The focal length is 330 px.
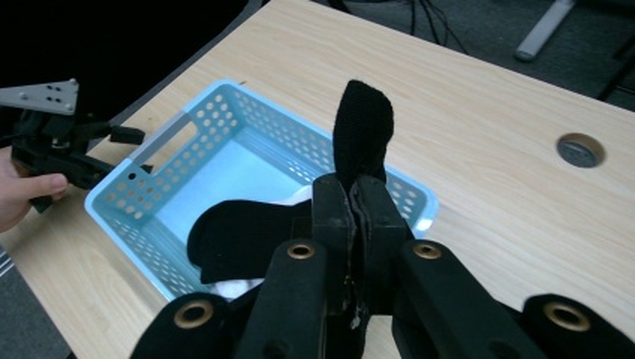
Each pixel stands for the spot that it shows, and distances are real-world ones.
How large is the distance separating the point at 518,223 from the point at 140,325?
16.39 inches

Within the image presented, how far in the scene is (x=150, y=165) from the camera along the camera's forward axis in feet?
1.505

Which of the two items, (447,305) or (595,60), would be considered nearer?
(447,305)

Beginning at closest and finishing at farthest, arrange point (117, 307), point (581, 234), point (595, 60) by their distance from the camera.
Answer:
point (581, 234), point (117, 307), point (595, 60)

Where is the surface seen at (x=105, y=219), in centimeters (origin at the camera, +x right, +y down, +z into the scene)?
(-21.3, 4.0, 32.5)

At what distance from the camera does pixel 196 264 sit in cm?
36.1

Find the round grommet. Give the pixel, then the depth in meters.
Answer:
[578, 150], 0.386 meters

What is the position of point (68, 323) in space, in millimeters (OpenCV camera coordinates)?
(-275, 160, 357)

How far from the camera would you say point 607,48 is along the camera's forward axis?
3.993ft

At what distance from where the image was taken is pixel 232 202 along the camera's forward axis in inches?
14.70

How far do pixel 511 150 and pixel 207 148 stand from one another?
1.229 feet

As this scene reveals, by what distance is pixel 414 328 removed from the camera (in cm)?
6.8

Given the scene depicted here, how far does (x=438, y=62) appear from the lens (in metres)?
0.469

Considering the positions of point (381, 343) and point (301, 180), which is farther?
point (301, 180)

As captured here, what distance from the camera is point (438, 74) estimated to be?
1.503 feet

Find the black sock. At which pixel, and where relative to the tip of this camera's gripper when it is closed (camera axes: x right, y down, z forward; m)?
[363, 132], offset (0.007, -0.023, 0.001)

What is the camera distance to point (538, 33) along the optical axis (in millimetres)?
1244

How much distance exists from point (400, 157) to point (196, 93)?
1.085 feet

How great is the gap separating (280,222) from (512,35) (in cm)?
143.6

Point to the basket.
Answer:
(187, 132)
